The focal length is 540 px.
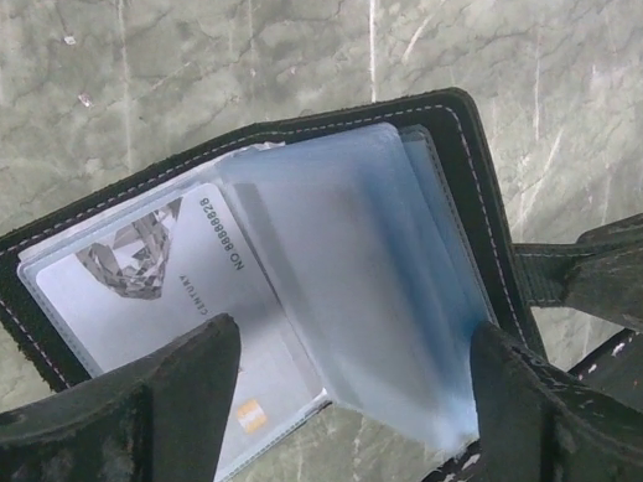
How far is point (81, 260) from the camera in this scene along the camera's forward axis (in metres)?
0.144

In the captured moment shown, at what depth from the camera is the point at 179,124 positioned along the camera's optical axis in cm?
16.2

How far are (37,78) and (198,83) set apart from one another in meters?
0.040

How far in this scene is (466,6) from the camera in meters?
0.191

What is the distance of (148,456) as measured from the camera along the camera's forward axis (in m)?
0.090

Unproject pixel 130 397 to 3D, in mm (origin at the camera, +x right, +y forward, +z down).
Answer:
(-31, 90, 26)

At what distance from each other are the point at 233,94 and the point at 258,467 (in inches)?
5.14

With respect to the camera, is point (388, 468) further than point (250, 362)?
Yes

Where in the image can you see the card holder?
(223, 150)

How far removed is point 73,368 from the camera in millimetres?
147

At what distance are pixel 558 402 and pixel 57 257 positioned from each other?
4.82 inches

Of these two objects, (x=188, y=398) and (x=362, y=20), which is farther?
(x=362, y=20)

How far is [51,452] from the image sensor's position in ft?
0.211

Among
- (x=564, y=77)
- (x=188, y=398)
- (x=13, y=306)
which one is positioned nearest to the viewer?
(x=188, y=398)

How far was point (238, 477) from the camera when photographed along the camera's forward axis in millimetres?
193

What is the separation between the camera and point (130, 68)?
0.154 m

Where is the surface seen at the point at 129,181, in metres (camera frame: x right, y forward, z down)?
(-0.052, 0.152, -0.016)

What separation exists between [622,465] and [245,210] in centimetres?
12.0
